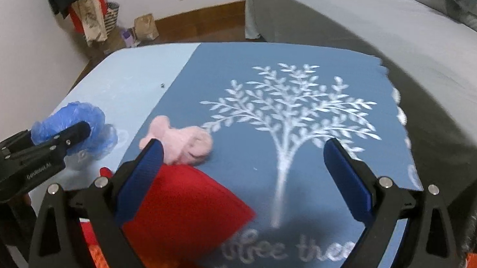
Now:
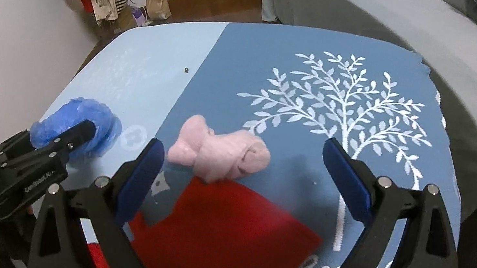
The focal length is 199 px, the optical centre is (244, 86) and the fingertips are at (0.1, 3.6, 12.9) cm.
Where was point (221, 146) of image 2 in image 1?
[175, 136]
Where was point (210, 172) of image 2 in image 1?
[168, 156]
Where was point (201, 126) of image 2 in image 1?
[164, 123]
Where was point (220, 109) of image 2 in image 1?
[186, 114]
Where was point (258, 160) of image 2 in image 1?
[203, 146]
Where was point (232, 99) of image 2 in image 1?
[196, 106]
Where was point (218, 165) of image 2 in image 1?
[172, 149]
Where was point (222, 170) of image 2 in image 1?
[175, 154]
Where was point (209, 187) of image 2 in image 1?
[167, 167]
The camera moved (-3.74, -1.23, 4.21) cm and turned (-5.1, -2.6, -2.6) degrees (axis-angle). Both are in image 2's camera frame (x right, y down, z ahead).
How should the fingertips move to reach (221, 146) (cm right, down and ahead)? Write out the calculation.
In image 1: (175, 136)
Lens distortion: too large to triangulate
Depth ≈ 11.8 cm
Right of the camera = (x − centre x) × depth ÷ focal length = (221 − 244) × 11.8 ÷ 199 = -1.4 cm
Down from the camera = (y − centre y) × depth ÷ focal length = (146 − 86) × 11.8 ÷ 199 = 3.6 cm
From the fingertips = (right, down, depth) − fingertips = (-1.4, 3.6, 11.8) − (0.1, 3.6, 12.9) = (-1.5, 0.0, -1.1) cm
Between the fingers? yes
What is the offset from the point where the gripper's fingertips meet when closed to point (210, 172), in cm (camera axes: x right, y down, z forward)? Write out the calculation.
In image 1: (168, 156)
Lens distortion: large, but it mostly cancels out here
Corrected for the turn = (168, 156) rotated by (5.1, 2.6, 2.6) degrees = (177, 133)
Parallax in y = 133 − 172 = -39 px
Pixels from centre = 133 − 86 = 47 px
Depth = (focal length × move down − pixels from centre × move ahead) ÷ parallax = (199 × (-1.23) − 47 × 4.21) ÷ (-39) = (-244.77 − 197.87) ÷ (-39) = -442.64 ÷ (-39) = 11.3 cm
Right of the camera ≈ -2.1 cm
Down from the camera ≈ 5.4 cm
From the fingertips = (right, down, depth) − fingertips = (-2.1, 5.4, 11.3) − (0.1, 3.6, 12.9) = (-2.2, 1.8, -1.6) cm
Between the fingers? maybe
